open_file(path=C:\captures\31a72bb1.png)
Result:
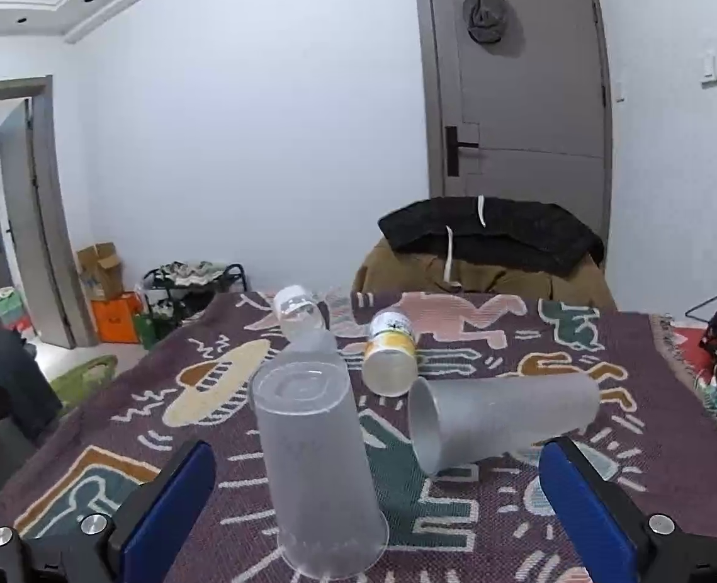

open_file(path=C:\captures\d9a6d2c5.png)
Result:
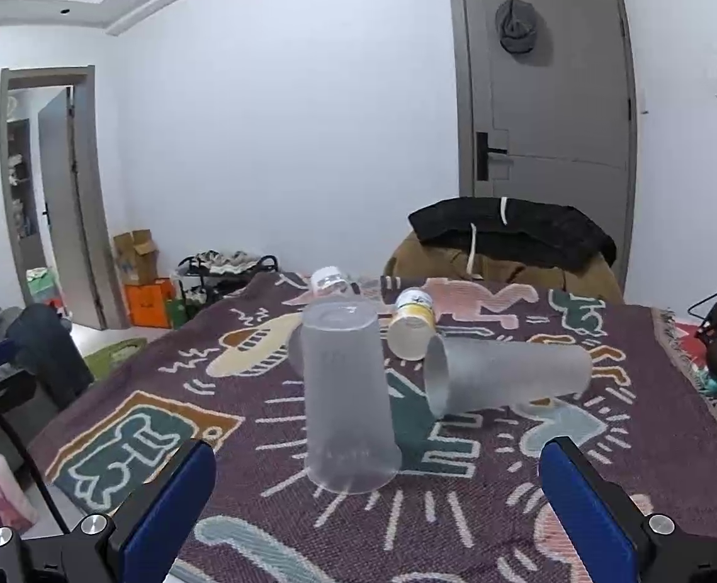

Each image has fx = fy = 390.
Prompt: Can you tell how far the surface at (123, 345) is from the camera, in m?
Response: Around 2.38 m.

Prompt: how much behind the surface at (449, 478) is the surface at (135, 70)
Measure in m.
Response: Around 1.82 m.

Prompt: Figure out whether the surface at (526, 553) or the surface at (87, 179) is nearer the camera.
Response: The surface at (526, 553).

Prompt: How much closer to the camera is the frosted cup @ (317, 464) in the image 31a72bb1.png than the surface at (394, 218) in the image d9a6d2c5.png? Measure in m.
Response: 1.78 m.

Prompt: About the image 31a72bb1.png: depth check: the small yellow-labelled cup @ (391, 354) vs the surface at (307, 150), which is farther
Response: The surface at (307, 150).

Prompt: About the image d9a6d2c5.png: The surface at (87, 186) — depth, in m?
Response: Around 2.33 m.

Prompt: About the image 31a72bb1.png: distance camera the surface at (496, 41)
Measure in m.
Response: Around 1.42 m.

